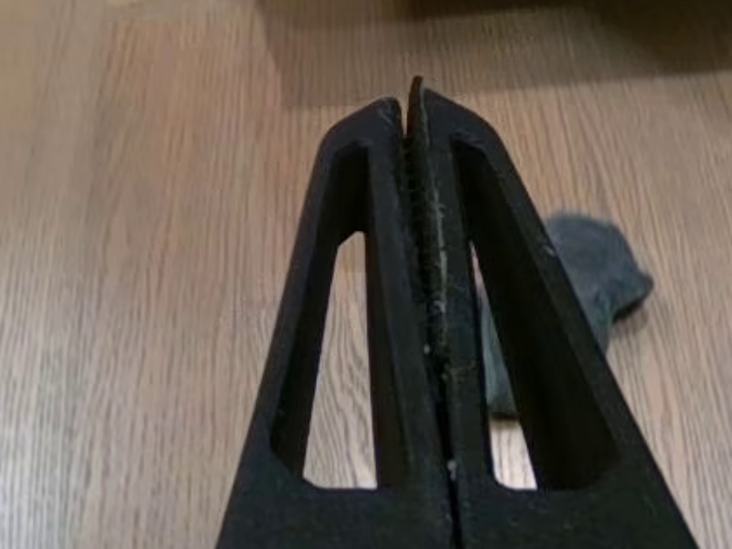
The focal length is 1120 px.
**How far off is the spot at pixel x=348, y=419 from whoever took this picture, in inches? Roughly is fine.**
31 inches, roughly.

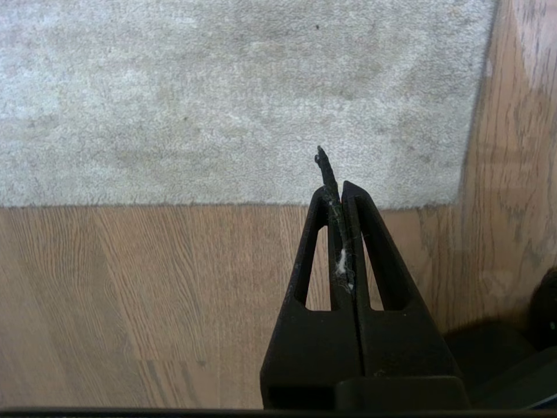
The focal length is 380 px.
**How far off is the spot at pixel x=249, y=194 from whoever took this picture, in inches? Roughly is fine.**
19 inches, roughly.

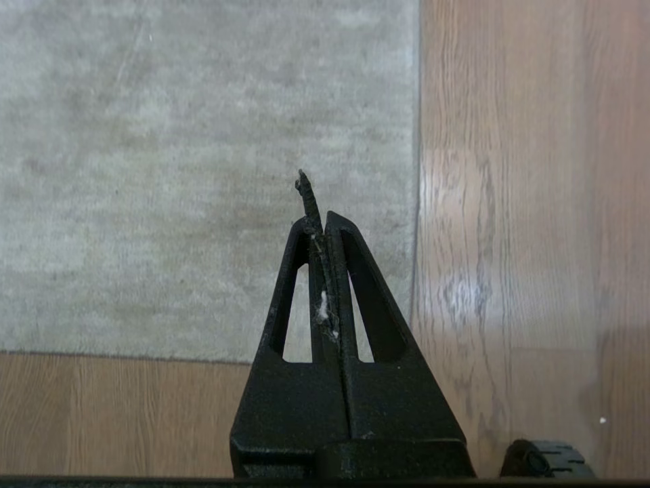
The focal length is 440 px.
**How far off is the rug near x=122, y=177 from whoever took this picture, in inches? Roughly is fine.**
25 inches, roughly.

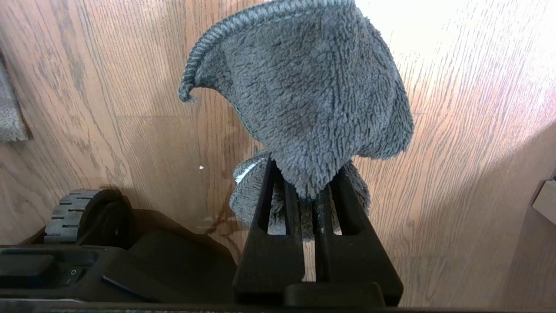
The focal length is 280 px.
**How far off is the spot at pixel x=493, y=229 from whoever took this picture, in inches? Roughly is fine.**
21 inches, roughly.

